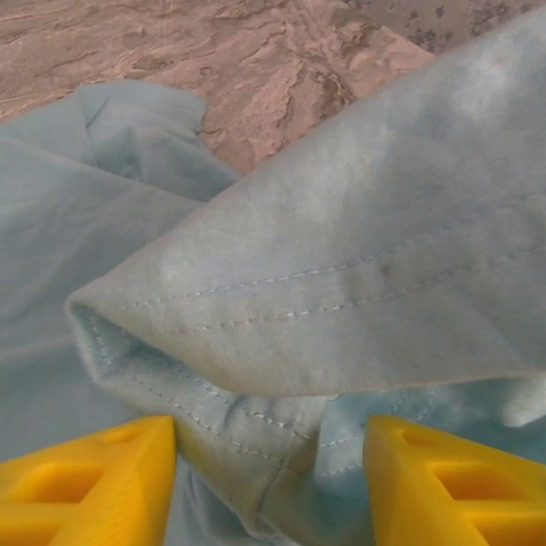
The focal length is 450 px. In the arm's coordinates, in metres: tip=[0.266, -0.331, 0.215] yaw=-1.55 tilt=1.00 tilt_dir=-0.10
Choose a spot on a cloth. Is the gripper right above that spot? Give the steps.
Cloth: pixel (415, 266)
Going straight down, the gripper lands at: (269, 441)
Offset right in the picture ~ 0.015 m
Offset up in the picture ~ 0.020 m
Picture right, in the arm's axes = (cos(yaw), sin(yaw)) = (cos(-1.55), sin(-1.55)) = (0.021, -1.000)
Picture up, in the arm's axes = (-sin(yaw), cos(yaw)) = (1.000, 0.021)
Move = offset right * picture right + offset up * picture up = 0.015 * (0.021, -1.000) + 0.020 * (1.000, 0.021) = (0.020, -0.015) m
Goal = tip + move = (0.266, -0.331) + (0.020, -0.015) = (0.286, -0.346) m
Distance to move = sqrt(0.020**2 + (-0.015)**2) = 0.025 m
Lined up (within 0.02 m)? 0.025 >= 0.02, so no
